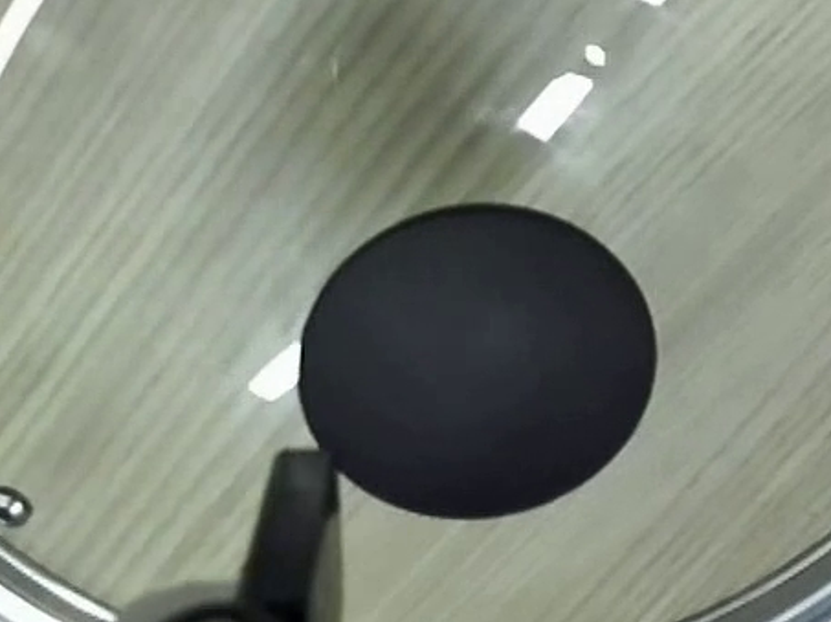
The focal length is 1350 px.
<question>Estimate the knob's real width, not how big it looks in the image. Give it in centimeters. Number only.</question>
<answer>5.7</answer>
